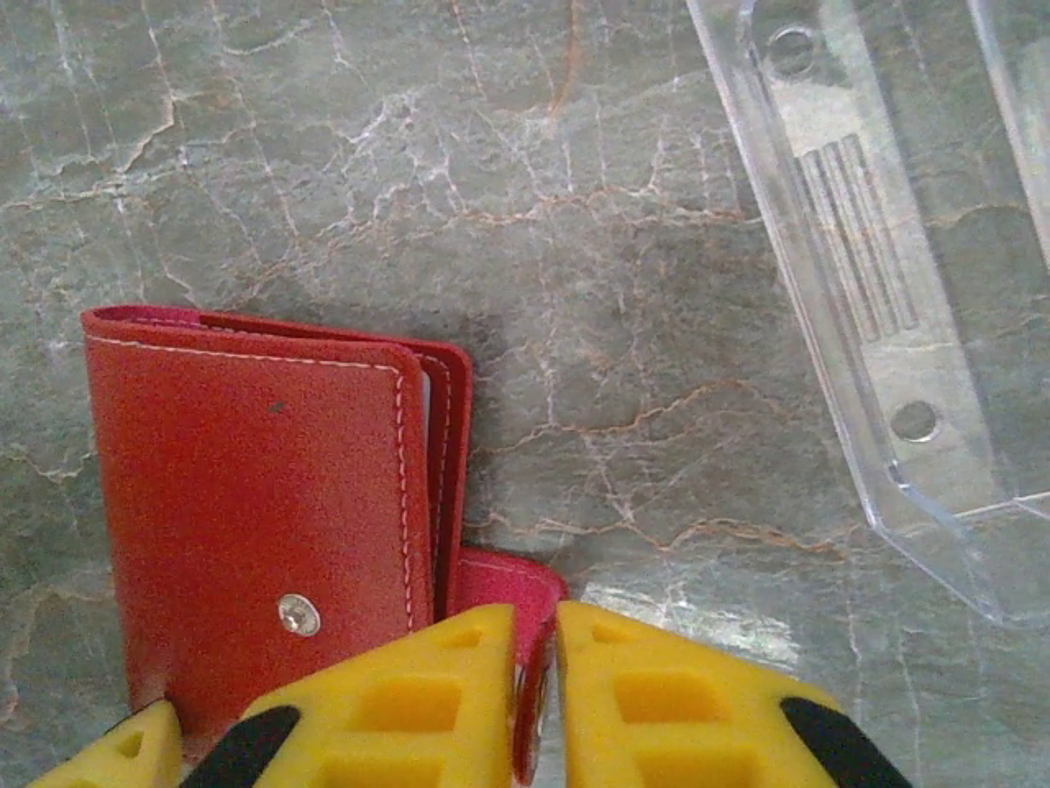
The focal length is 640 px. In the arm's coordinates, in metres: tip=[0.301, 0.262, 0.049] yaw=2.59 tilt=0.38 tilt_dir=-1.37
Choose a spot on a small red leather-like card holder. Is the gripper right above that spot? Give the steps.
Small red leather-like card holder: at (283, 460)
Going straight down, the gripper lands at: (577, 542)
Gap right in the image ~ -0.048 m
Gap up in the image ~ 0.019 m
Image right, in the arm's axes = (cos(yaw), sin(yaw)) = (cos(2.59), sin(2.59)) = (-0.852, 0.524)
Image up, in the arm's axes = (-sin(yaw), cos(yaw)) = (-0.524, -0.852)
Move = gap right * image right + gap up * image up = -0.048 * (-0.852, 0.524) + 0.019 * (-0.524, -0.852) = (0.031, -0.041) m
Target = tip + move = (0.301, 0.262) + (0.031, -0.041) = (0.332, 0.221) m
Distance to move = sqrt(0.031**2 + (-0.041)**2) = 0.051 m
Lined up (within 0.02 m)? 0.051 >= 0.02, so no
